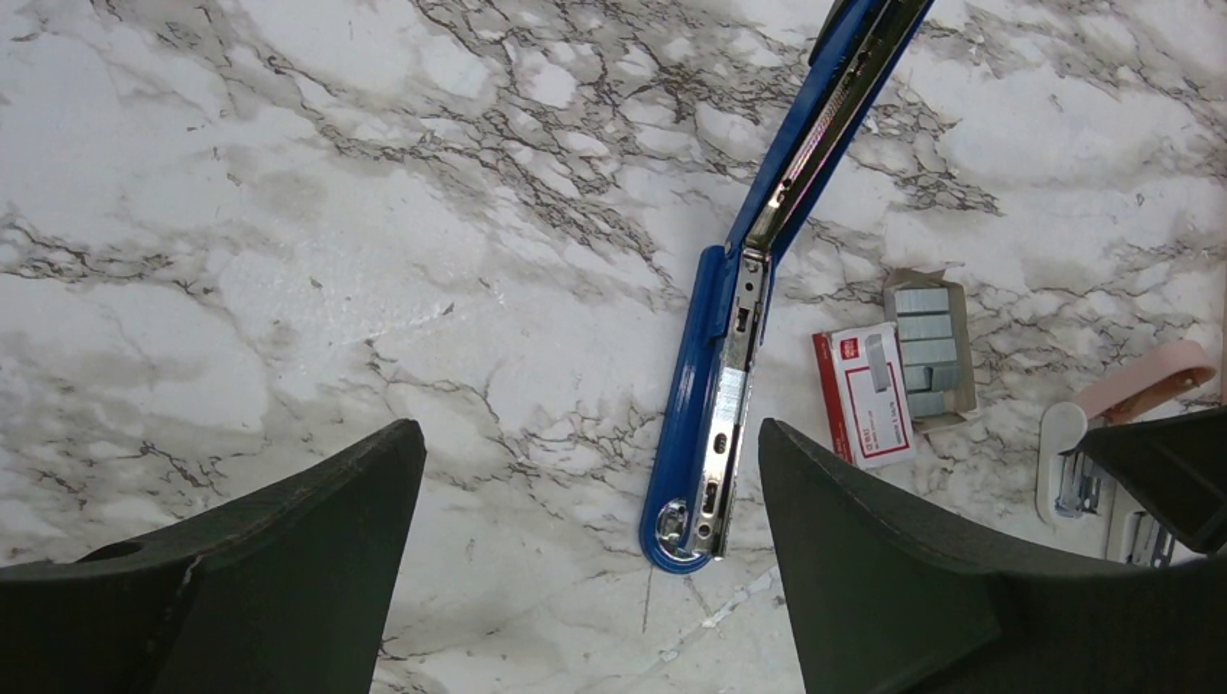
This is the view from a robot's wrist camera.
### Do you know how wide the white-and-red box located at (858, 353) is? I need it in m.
0.039

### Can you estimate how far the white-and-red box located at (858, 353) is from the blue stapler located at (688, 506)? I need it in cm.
11.3

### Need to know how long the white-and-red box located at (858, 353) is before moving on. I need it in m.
0.066

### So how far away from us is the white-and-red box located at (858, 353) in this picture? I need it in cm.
30.2

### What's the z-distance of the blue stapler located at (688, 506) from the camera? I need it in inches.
10.6

